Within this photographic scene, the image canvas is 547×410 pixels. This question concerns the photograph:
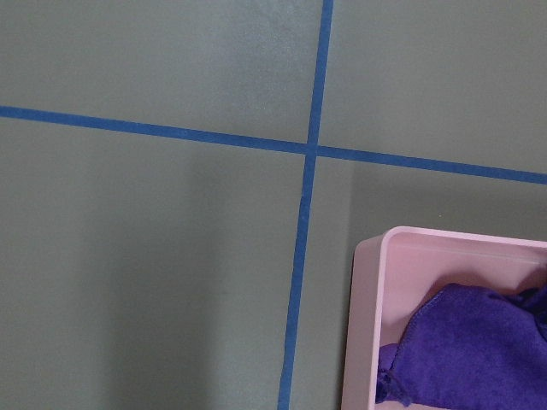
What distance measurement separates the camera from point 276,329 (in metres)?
0.354

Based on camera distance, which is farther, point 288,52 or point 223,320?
point 288,52

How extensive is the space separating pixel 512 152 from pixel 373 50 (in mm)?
166

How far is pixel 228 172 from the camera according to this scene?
1.192 ft

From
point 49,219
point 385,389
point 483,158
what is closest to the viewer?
point 385,389

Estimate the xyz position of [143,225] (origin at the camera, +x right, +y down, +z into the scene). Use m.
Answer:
(-0.118, 0.019, 0.355)

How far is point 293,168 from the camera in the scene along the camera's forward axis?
36.7 cm

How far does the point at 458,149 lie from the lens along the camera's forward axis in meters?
0.377

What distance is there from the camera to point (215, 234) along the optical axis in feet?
1.175

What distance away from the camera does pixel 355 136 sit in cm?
37.3

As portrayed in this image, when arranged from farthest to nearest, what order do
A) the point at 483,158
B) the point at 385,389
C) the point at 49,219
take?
the point at 483,158
the point at 49,219
the point at 385,389

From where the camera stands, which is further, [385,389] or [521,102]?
[521,102]

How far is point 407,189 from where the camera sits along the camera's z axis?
1.217 ft

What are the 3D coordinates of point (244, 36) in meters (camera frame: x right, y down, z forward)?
(-0.028, -0.159, 0.375)

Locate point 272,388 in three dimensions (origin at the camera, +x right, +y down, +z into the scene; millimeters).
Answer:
(-2, 163, 349)

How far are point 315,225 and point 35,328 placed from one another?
26.1cm

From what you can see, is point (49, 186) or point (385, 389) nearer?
point (385, 389)

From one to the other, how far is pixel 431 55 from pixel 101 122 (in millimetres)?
318

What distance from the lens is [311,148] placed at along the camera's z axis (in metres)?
0.370

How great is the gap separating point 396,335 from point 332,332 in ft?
0.189

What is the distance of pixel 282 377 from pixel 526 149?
315 mm

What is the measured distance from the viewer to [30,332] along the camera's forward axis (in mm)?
341

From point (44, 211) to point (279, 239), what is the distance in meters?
0.212
